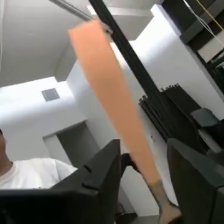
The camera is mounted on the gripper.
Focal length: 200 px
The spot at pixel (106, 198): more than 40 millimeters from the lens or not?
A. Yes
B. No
A. Yes
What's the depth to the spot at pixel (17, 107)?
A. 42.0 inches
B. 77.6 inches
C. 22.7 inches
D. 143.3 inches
D. 143.3 inches
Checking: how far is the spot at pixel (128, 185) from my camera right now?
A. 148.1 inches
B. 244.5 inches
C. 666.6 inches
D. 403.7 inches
A. 148.1 inches
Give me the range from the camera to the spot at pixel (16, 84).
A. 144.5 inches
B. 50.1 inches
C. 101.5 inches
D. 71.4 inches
A. 144.5 inches
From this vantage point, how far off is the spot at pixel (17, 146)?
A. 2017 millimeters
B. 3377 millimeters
B. 3377 millimeters
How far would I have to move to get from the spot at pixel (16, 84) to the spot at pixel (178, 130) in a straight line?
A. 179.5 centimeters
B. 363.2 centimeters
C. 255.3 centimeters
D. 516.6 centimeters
B. 363.2 centimeters
